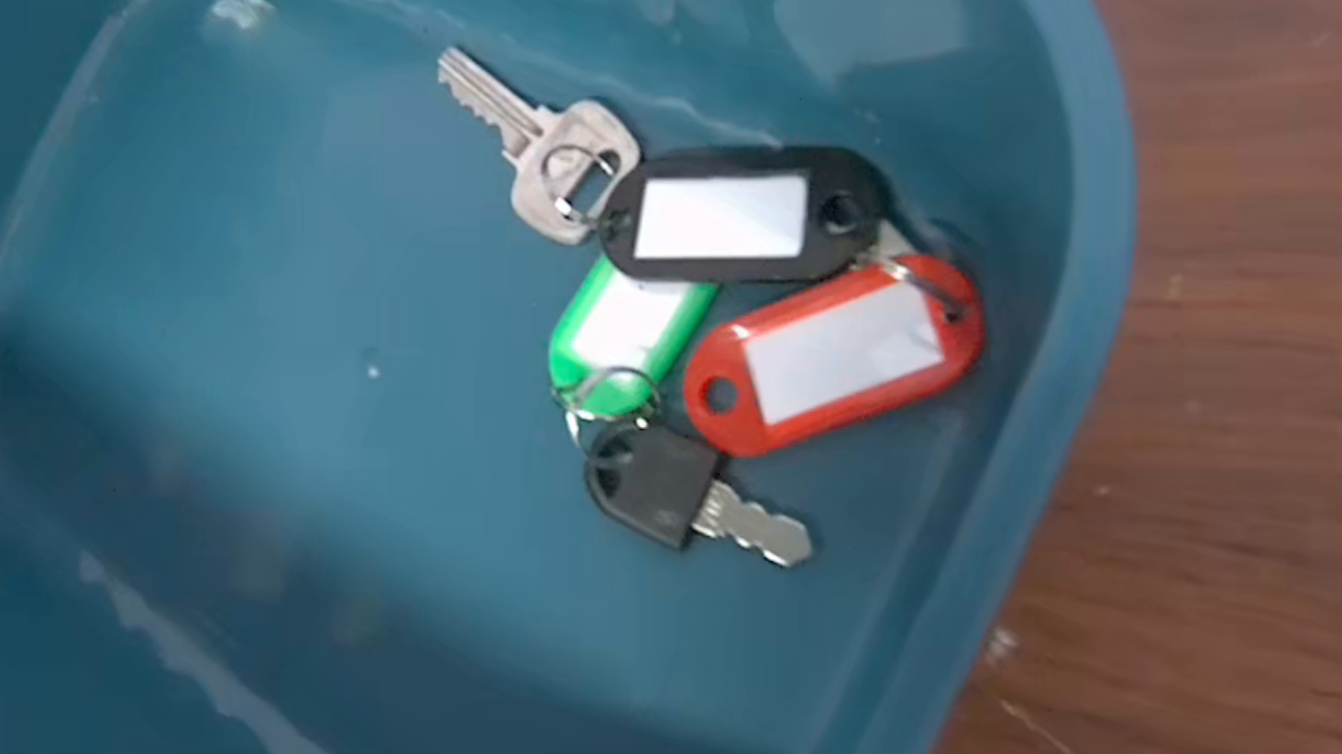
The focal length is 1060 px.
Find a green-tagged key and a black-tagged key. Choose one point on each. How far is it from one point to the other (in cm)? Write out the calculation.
Green-tagged key: pixel (623, 335), depth ~ 18.8 cm
Black-tagged key: pixel (706, 211), depth ~ 18.6 cm
Difference in the image plane ~ 2.5 cm
Depth difference = 18.8 - 18.6 = 0.2 cm
Total distance = sqrt(difference in the image plane**2 + depth difference**2) = sqrt(2.5**2 + 0.2**2) = 2.5 cm
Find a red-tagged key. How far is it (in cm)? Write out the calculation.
Position in the image: (852, 349)
Edges: (686, 404), (979, 303)
Size in the image = sqrt((979 - 686)**2 + (404 - 303)**2) = 310 px
Real size ~ 4.9 cm
Depth = focal length * real size / size in the image = 1060 * 4.9 / 310 = 16.8 cm
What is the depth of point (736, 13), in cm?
17.5
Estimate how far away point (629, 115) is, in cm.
20.5
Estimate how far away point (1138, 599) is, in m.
0.156
